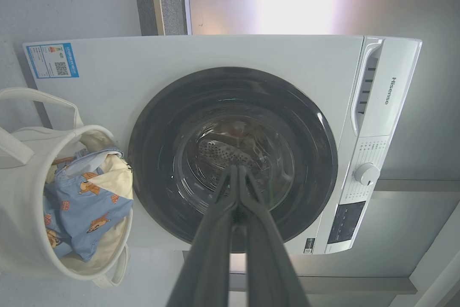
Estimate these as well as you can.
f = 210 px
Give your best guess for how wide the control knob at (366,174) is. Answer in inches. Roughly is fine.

2in

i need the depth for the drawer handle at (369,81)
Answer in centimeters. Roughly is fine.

43cm

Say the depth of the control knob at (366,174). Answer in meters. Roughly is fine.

0.50m

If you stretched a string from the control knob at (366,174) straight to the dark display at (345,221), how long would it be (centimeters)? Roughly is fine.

18cm

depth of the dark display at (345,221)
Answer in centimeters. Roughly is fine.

60cm

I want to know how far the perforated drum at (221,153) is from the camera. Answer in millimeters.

551mm

